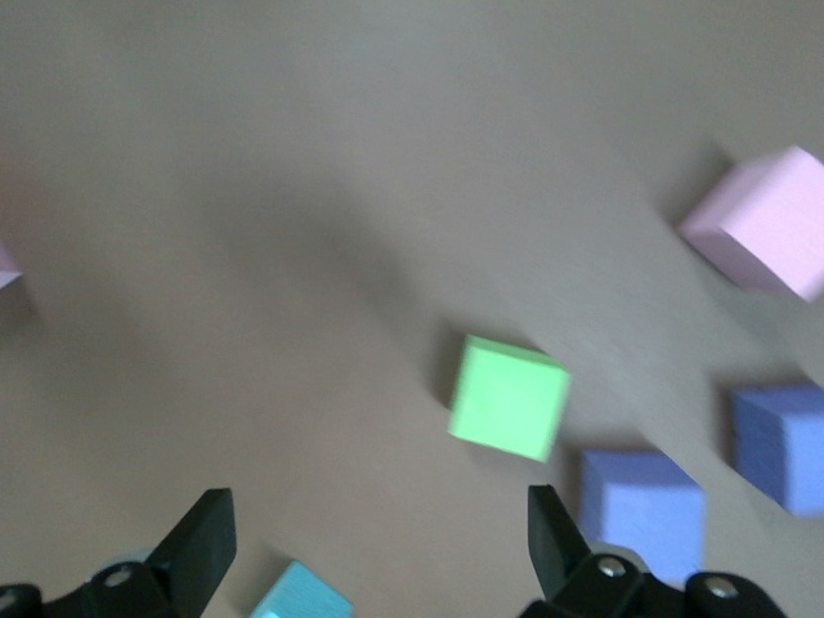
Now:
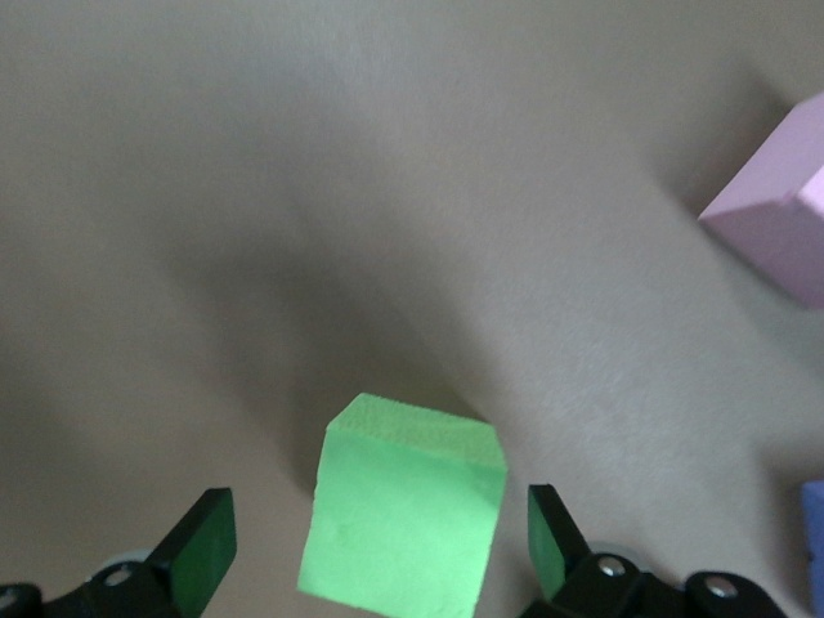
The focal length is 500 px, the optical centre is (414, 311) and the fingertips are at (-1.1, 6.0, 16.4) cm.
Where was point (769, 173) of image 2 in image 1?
[712, 208]
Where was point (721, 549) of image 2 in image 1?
[684, 429]
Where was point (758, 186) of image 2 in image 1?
[706, 216]
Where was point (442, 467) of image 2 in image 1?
[529, 371]
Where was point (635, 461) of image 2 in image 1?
[634, 376]
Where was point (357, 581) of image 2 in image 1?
[484, 430]
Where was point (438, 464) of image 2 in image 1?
[527, 369]
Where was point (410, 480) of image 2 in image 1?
[512, 377]
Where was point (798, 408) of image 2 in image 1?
[733, 348]
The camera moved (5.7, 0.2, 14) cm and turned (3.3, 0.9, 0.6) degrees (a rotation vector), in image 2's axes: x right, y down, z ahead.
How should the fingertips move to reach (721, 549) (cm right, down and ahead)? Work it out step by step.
In image 1: (684, 429)
Lens distortion: small
With the camera's turn undone = (684, 429) rotated by (-3.3, -0.9, -0.6) degrees = (679, 456)
Shift in y = 456 − 549 = -93 px
Pixels from centre = 456 − 311 = 145 px
Depth = (focal length × move down − pixels from centre × move ahead) / shift = (500 × 0.2 − 145 × 14) / (-93) = (100 − 2030) / (-93) = -1930 / (-93) = 20.8 cm
Right of the camera ≈ 12.9 cm
Down from the camera ≈ 10.0 cm
Offset = (right, down, depth) − fingertips = (12.9, 10.0, 20.8) − (-1.1, 6.0, 16.4) = (14.0, 4.0, 4.4) cm
Between the fingers? no
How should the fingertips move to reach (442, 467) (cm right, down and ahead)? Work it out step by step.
In image 1: (529, 371)
Lens distortion: small
With the camera's turn undone = (529, 371) rotated by (-3.3, -0.9, -0.6) degrees = (522, 399)
Shift in x = 522 − 442 = 80 px
Pixels from centre = 522 − 414 = 108 px
Depth = (focal length × move right − pixels from centre × move ahead) / shift = (500 × 5.7 − 108 × 14) / 80 = (2850 − 1512) / 80 = 1338 / 80 = 16.7 cm
Right of the camera = (x − centre x) × depth / focal length = (442 − 414) × 16.7 / 500 = 0.9 cm
Down from the camera = (y − centre y) × depth / focal length = (467 − 311) × 16.7 / 500 = 5.2 cm
Offset = (right, down, depth) − fingertips = (0.9, 5.2, 16.7) − (-1.1, 6.0, 16.4) = (2.0, -0.8, 0.3) cm
Between the fingers? maybe
